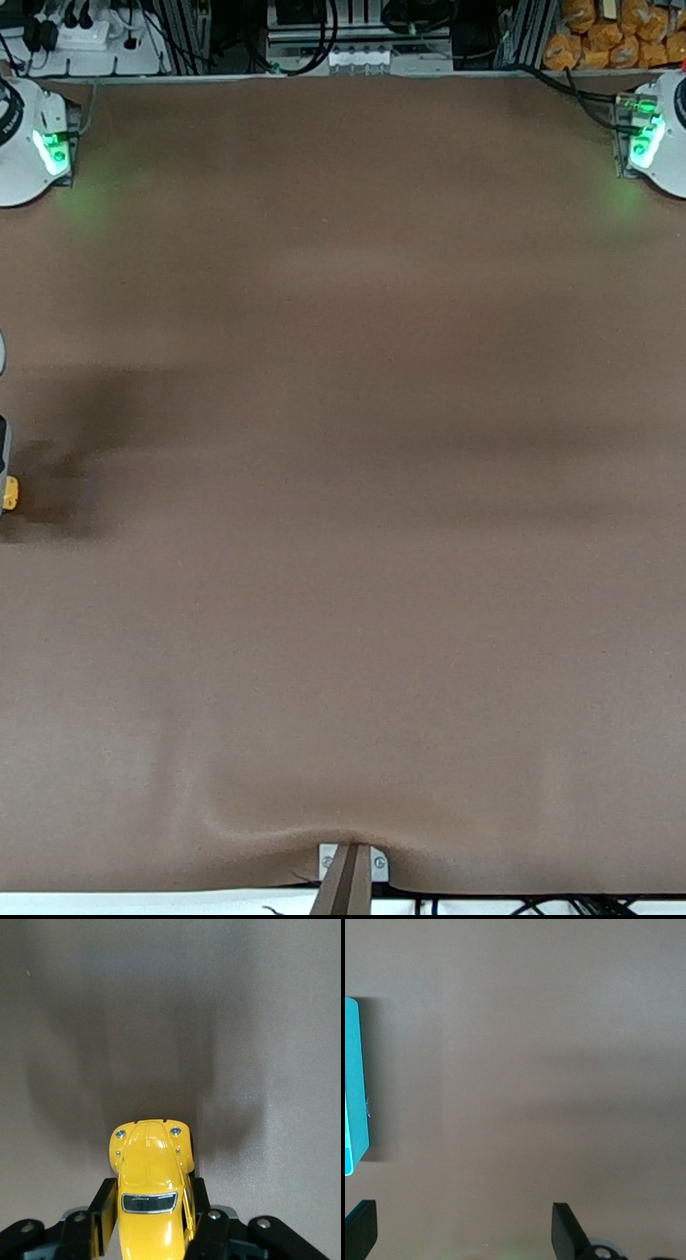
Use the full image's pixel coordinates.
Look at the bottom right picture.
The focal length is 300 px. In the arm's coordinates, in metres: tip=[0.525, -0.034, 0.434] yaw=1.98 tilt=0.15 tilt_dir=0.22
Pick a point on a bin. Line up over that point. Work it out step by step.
Bin: at (352, 1103)
Going straight down, the gripper lands at: (483, 1087)
Gap right in the image ~ -0.235 m
Gap up in the image ~ -0.014 m
Image right, in the arm's axes = (cos(yaw), sin(yaw)) = (cos(1.98), sin(1.98)) = (-0.398, 0.917)
Image up, in the arm's axes = (-sin(yaw), cos(yaw)) = (-0.917, -0.398)
Move = gap right * image right + gap up * image up = -0.235 * (-0.398, 0.917) + (-0.014) * (-0.917, -0.398) = (0.106, -0.210) m
Goal = tip + move = (0.525, -0.034) + (0.106, -0.210) = (0.631, -0.244) m
Distance to move = sqrt(0.106**2 + (-0.210)**2) = 0.235 m
Lined up before moving (within 0.02 m)? 0.235 >= 0.02, so no
